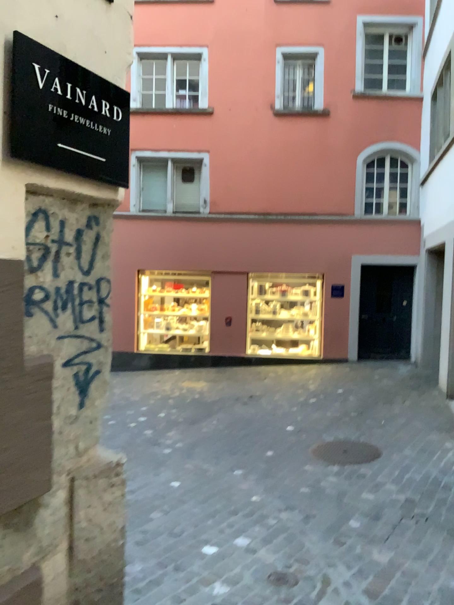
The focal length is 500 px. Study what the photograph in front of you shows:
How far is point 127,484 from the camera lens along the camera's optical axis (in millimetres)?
4398

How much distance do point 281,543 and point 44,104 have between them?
116 inches

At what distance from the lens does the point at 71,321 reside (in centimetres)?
201

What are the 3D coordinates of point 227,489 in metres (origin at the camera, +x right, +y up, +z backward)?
(0.01, -1.64, -4.28)

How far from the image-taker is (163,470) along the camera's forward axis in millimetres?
4773

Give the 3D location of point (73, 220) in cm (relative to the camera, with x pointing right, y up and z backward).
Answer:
(-60, 30, -199)

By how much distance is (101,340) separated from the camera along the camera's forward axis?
2.18 metres

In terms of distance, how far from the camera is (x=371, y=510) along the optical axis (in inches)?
152

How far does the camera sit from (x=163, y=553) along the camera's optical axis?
3.12 m

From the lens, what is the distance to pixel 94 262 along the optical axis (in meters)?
2.11

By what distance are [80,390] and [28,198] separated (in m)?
0.80

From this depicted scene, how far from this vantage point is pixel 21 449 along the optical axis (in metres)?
1.77

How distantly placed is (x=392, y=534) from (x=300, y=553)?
732 mm

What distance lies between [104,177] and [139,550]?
93.0 inches

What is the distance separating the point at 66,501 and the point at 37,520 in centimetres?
15

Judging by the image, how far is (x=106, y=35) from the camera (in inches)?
79.9

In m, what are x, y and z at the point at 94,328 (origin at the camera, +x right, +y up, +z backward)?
(-0.56, -0.14, -2.14)
